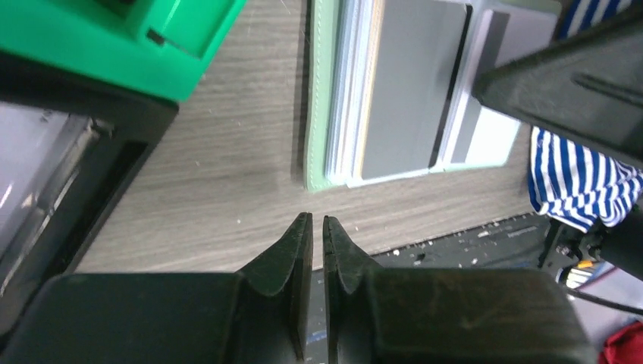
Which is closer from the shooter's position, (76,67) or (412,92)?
(76,67)

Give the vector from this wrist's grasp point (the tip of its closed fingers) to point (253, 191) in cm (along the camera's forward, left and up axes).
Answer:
(1.8, 3.2, 1.4)

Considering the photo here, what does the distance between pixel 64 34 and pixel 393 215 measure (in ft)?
0.62

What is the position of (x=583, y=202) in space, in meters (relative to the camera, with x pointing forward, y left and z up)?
(0.283, -0.229, -0.016)

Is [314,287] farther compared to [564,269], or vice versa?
[564,269]

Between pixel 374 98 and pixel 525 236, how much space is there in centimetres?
22.7

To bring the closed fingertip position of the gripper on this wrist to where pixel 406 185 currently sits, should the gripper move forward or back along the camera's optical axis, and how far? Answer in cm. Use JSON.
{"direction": "forward", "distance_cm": 6.0}

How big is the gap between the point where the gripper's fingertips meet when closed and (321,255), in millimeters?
63

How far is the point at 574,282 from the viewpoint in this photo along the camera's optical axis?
1.247 ft

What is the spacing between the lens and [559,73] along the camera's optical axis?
0.454 feet

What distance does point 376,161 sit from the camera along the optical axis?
0.18 meters

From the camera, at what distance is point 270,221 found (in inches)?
7.06

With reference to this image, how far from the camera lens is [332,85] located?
0.16 meters

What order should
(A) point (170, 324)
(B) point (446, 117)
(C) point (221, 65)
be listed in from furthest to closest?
(B) point (446, 117) > (C) point (221, 65) > (A) point (170, 324)

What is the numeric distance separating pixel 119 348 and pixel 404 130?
172 mm

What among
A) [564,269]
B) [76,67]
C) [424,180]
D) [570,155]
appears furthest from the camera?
[564,269]

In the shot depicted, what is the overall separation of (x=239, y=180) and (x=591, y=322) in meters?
0.58

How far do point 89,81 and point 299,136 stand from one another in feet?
0.33

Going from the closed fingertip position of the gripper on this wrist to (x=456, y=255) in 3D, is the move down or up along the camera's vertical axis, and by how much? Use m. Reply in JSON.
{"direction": "down", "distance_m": 0.040}

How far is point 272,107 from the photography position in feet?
0.50

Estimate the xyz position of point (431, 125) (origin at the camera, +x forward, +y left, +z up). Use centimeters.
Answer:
(18.9, -6.3, 3.4)

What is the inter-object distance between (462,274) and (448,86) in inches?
6.73

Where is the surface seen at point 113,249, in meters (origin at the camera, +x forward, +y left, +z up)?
(0.150, 0.096, -0.030)

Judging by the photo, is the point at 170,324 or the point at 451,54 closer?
the point at 170,324

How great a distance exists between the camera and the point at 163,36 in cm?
8.6

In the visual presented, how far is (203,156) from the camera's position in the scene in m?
0.15

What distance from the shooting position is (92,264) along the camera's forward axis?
0.15 meters
